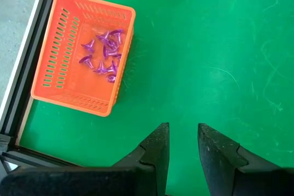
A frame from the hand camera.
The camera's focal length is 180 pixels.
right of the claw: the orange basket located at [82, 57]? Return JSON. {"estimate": false}
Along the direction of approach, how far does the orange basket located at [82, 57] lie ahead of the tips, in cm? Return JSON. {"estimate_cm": 19.9}
